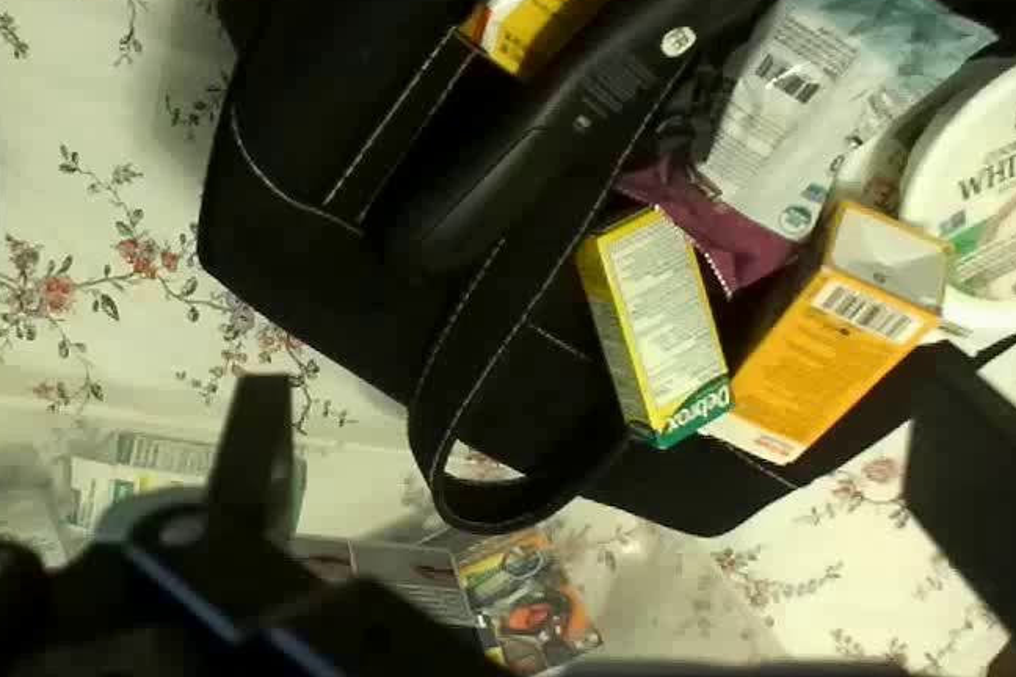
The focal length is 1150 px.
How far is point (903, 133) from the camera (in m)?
0.493
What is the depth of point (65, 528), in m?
0.608
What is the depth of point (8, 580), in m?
0.105
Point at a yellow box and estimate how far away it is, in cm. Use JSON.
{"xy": [861, 301], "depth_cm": 45.5}
